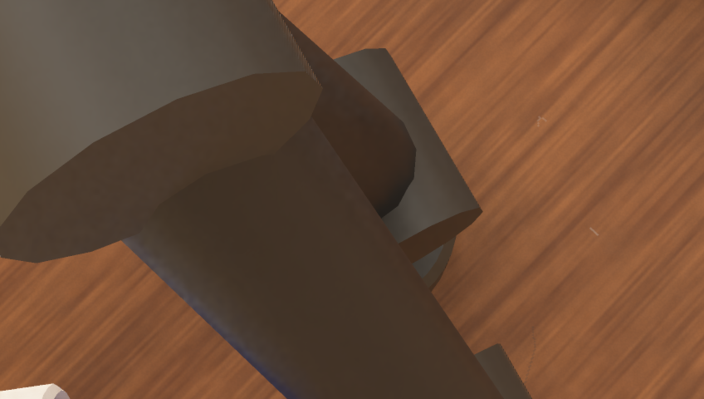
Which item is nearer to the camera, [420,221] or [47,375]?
[420,221]

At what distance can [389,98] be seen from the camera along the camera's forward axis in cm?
40.0

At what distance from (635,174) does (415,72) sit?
103 millimetres

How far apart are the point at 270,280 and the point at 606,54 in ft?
1.091

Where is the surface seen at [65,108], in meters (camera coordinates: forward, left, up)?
(0.173, 0.040, 0.013)

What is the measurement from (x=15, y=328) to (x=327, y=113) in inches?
10.92

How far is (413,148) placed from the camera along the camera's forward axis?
1.279 feet

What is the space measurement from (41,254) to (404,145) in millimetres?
185

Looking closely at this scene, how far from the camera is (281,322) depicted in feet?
0.830

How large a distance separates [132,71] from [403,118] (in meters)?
0.231

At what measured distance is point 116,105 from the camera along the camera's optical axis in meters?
0.172

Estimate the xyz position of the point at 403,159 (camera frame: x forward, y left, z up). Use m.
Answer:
(0.374, -0.016, 0.012)

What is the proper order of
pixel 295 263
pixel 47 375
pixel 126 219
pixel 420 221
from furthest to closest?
pixel 47 375 → pixel 420 221 → pixel 295 263 → pixel 126 219

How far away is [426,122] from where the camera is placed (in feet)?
1.338

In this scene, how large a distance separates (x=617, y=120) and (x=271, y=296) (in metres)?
0.319

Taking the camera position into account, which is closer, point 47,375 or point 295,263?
point 295,263

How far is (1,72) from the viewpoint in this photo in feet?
0.580

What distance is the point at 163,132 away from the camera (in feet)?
0.597

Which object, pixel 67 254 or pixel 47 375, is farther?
pixel 47 375

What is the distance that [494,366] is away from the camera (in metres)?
0.378

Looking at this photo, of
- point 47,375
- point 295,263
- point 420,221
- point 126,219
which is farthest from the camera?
point 47,375

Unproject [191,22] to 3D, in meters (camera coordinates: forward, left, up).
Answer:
(0.179, 0.023, 0.025)

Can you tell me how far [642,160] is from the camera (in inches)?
20.79
